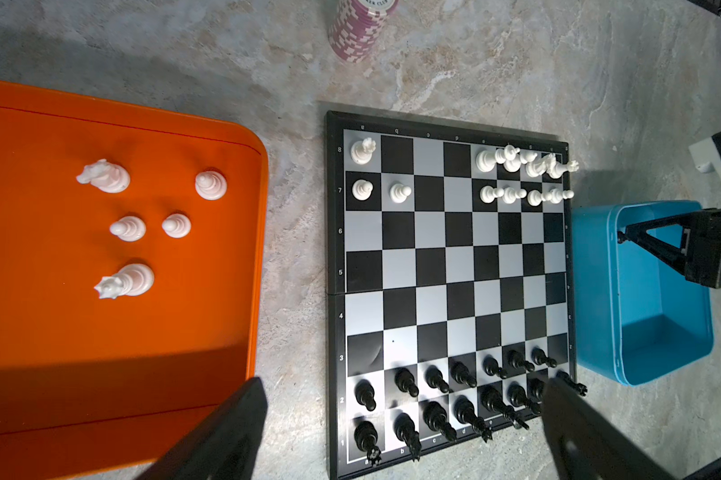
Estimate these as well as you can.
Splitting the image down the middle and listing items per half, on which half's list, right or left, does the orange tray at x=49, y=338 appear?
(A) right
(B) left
(B) left
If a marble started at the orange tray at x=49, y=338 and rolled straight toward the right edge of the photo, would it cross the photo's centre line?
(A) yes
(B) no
(A) yes
